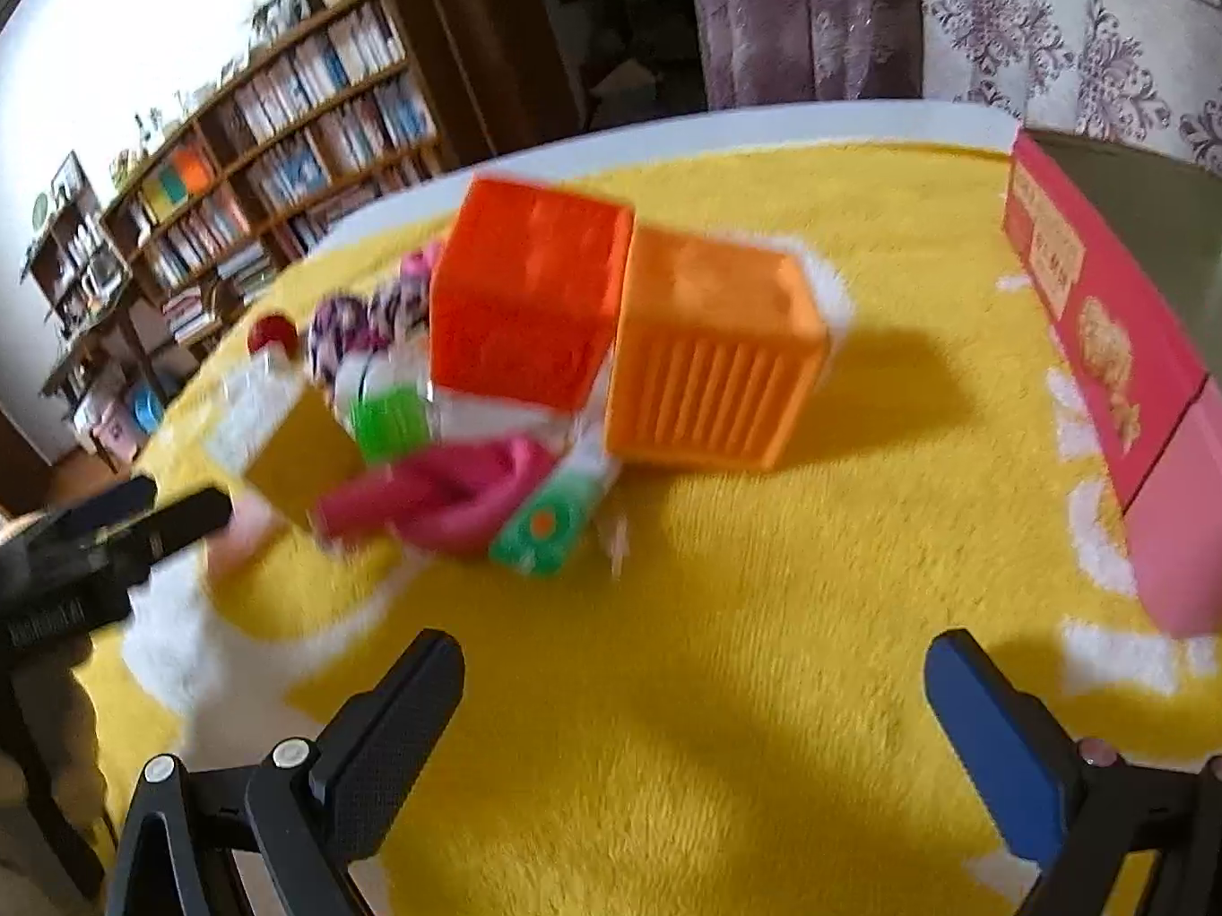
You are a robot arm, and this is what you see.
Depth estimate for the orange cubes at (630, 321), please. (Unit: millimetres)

Estimated at 126 mm.

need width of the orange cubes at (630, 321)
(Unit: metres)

0.05 m or so.

